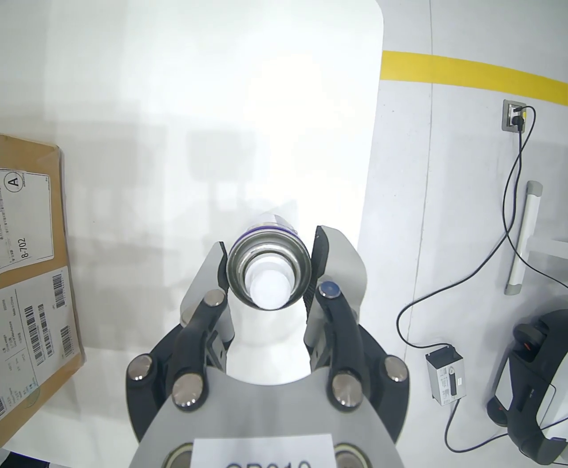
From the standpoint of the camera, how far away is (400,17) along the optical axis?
0.664 meters

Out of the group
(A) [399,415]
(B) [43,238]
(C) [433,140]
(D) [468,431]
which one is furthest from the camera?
(D) [468,431]

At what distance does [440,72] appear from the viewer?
0.695 meters

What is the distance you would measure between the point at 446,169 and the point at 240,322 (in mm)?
920

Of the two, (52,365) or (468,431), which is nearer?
(52,365)

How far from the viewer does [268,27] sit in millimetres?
168

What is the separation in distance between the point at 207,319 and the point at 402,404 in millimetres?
67

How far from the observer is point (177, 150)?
0.617 ft

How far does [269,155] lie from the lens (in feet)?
0.630

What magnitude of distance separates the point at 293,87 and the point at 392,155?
0.704 meters

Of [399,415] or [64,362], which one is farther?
[64,362]

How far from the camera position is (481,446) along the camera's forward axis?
1.073 meters

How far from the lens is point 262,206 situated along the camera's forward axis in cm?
20.2

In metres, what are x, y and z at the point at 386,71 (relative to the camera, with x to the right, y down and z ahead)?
(0.376, -0.574, 0.687)

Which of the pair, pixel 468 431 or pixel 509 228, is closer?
pixel 509 228

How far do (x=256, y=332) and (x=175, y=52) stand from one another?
0.272 metres

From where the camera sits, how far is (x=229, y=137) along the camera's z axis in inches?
7.36

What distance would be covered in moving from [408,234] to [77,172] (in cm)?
91.4

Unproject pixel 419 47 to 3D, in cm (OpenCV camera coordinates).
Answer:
(50.8, -68.0, 68.4)

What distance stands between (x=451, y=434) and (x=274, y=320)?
1566 millimetres

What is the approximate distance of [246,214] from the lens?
0.202 m

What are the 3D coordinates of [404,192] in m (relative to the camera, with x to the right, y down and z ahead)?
(0.464, -0.165, 0.765)

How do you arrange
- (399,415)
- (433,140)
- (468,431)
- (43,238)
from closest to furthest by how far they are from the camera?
1. (399,415)
2. (43,238)
3. (433,140)
4. (468,431)
